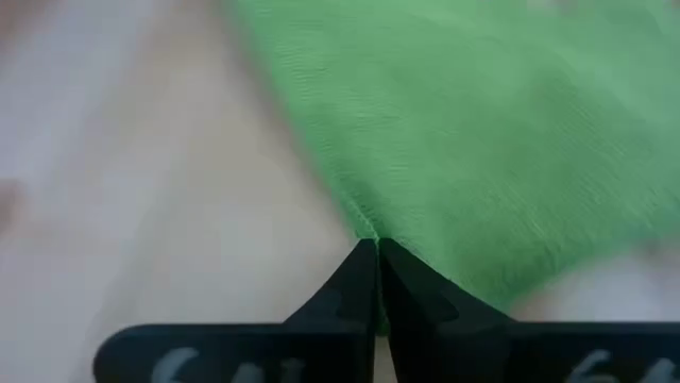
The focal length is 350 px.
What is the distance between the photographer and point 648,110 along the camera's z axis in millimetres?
132

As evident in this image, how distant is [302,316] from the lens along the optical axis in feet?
0.198

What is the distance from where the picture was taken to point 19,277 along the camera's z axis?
0.098m

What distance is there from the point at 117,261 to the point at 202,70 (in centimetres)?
8.2

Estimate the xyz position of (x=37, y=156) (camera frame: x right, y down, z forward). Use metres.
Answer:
(-0.105, -0.013, 0.117)

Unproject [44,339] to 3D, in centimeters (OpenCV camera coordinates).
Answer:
(-8.0, 3.9, 9.1)

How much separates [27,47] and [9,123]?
4.1 centimetres

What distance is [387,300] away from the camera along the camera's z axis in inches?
3.54

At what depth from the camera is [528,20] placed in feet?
0.508

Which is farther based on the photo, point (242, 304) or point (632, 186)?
point (632, 186)

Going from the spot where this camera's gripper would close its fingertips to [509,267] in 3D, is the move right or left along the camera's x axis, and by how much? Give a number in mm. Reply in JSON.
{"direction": "right", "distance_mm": 42}

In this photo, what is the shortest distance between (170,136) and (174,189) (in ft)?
0.075

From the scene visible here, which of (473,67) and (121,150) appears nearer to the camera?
(121,150)

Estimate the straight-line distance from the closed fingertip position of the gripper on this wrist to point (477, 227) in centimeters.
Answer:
3.5

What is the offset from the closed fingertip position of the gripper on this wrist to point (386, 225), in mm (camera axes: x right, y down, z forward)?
(4, -9, 4)

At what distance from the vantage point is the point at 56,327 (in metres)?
0.093

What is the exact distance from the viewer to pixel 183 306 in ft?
0.321

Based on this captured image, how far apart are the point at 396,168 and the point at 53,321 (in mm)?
112

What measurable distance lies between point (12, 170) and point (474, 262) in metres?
0.155

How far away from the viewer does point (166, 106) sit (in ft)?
0.431

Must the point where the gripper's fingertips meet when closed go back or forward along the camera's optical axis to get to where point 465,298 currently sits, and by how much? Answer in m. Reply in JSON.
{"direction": "back", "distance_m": 0.043}

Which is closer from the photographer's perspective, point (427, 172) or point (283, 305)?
point (283, 305)

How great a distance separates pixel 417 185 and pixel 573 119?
6.8cm

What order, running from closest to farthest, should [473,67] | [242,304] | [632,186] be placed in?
[242,304] < [632,186] < [473,67]

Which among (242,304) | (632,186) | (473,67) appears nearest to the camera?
(242,304)

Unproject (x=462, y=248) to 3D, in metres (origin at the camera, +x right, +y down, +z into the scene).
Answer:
(0.038, 0.017, 0.110)

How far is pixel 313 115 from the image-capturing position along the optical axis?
0.130 metres
